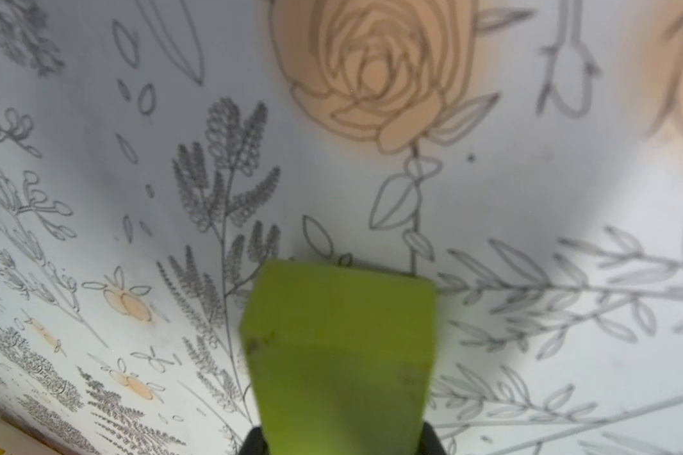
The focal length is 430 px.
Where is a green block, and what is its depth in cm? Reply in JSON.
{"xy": [336, 327], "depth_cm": 6.5}
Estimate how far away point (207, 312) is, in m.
0.112
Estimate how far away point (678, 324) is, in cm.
6.0
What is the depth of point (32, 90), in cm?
8.8
